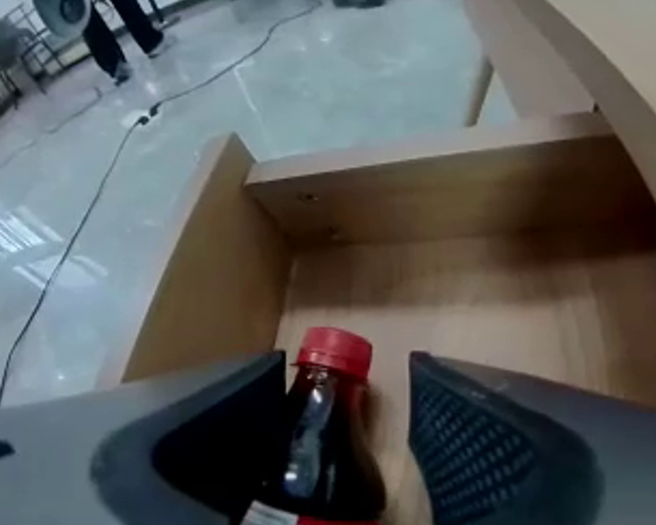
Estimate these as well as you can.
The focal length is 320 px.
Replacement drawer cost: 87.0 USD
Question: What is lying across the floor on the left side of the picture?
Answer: A thin black cable

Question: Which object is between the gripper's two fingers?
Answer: A dark bottle with a red cap

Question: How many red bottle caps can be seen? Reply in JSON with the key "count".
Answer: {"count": 1}

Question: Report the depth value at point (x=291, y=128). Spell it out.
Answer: eighty-one centimetres

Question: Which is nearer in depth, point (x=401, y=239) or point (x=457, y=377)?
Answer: point (x=457, y=377)

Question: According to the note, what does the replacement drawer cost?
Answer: The replacement drawer costs 87.0 USD.

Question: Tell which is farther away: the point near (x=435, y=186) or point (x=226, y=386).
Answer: the point near (x=435, y=186)

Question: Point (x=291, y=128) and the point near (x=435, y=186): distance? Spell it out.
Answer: seventy-six centimetres

